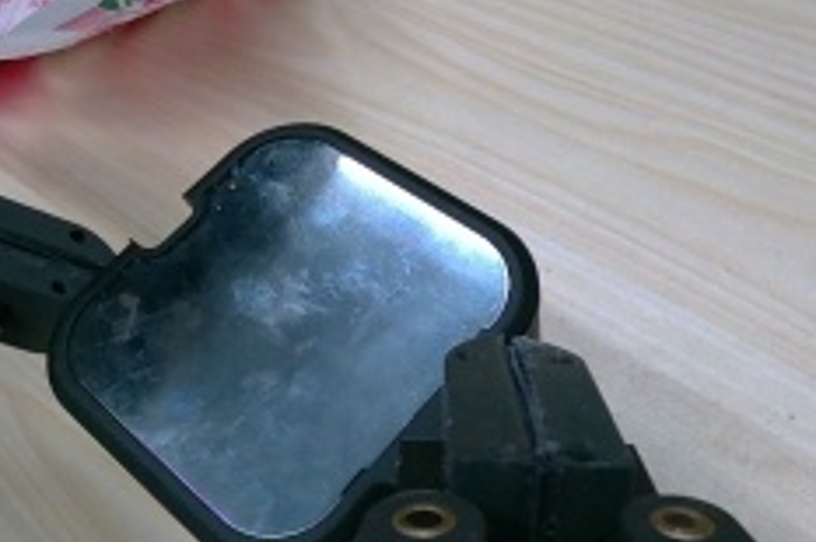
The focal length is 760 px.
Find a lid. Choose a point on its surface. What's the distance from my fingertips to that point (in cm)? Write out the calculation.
Where the fingertips would meet: pixel (503, 397), depth ~ 11.2 cm
Lid: pixel (288, 344), depth ~ 13.4 cm
Forward = object depth - fingertip depth = 13.4 - 11.2 = 2.2 cm
Right of the fingertips ~ -3.6 cm
Down from the fingertips ~ -0.8 cm
Distance = sqrt(forward**2 + right**2 + down**2) = sqrt(2.2**2 + (-3.6)**2 + (-0.8)**2) = 4.3 cm
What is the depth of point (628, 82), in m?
0.265
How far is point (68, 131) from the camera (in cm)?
30.3
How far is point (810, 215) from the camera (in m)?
0.229
